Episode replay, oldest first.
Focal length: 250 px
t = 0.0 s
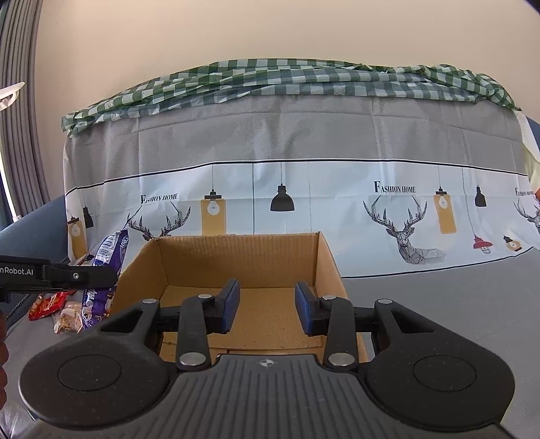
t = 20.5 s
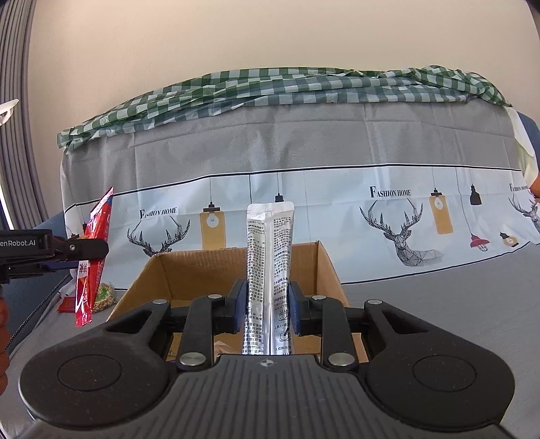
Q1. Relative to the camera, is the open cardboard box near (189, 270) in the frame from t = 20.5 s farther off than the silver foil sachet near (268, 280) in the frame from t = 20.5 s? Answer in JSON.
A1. {"answer": true}

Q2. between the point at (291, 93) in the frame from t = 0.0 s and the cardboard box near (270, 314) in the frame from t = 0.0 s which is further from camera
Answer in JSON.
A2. {"answer": "point at (291, 93) in the frame from t = 0.0 s"}

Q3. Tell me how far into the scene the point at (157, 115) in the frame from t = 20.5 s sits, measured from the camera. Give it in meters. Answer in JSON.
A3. {"answer_m": 0.567}

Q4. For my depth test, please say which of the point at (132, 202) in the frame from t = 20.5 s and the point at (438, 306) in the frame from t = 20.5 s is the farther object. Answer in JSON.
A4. {"answer": "point at (132, 202) in the frame from t = 20.5 s"}

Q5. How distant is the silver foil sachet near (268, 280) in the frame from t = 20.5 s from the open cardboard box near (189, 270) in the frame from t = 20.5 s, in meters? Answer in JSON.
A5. {"answer_m": 0.324}

